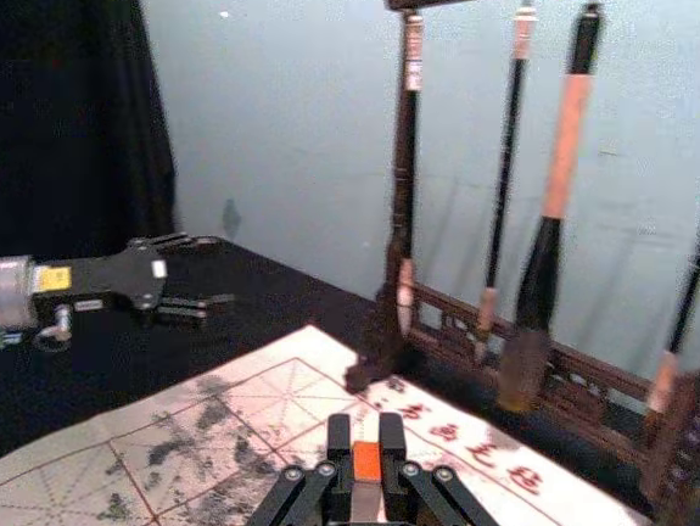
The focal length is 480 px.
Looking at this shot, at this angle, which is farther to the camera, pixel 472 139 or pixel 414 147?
pixel 472 139

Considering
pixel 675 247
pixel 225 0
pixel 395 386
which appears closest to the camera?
pixel 675 247

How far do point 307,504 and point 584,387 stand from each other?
26.6cm

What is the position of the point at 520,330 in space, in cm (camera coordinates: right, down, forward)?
(11.2, 4.5, 31.6)

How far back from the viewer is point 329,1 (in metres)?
0.575

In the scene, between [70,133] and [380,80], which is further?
[70,133]

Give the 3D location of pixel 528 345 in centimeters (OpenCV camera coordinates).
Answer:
(11.7, 5.4, 31.5)

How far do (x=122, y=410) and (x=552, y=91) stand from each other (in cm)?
47.4

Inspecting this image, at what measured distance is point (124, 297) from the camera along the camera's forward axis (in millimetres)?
371

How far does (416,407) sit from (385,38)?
1.283 feet

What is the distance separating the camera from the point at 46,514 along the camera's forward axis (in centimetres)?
32.3

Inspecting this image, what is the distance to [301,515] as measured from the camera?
11.4 centimetres

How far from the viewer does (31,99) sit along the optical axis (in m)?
0.789

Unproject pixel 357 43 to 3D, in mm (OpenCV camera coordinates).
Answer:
(8, -255, 561)

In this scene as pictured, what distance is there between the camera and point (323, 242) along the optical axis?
0.689 meters

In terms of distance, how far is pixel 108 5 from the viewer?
2.651ft

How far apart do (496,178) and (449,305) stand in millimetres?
153

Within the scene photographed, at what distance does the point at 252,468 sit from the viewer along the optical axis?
365 millimetres

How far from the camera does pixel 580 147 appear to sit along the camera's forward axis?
0.412 metres

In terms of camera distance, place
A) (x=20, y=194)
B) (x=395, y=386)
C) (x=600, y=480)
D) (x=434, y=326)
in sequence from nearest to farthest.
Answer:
1. (x=600, y=480)
2. (x=395, y=386)
3. (x=434, y=326)
4. (x=20, y=194)

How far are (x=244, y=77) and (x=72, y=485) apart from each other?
1.940 feet

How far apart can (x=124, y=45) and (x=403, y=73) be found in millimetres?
704

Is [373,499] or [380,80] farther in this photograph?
[380,80]
